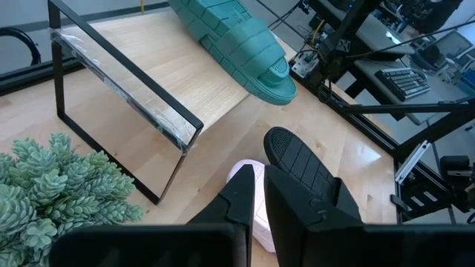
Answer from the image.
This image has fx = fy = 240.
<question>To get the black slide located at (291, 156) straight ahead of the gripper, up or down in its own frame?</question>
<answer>Shift down.</answer>
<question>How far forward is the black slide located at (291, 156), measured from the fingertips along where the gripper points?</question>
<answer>29.8 cm ahead.</answer>
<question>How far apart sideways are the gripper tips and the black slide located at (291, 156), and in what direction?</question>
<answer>8.2 cm to the right, more or less.</answer>
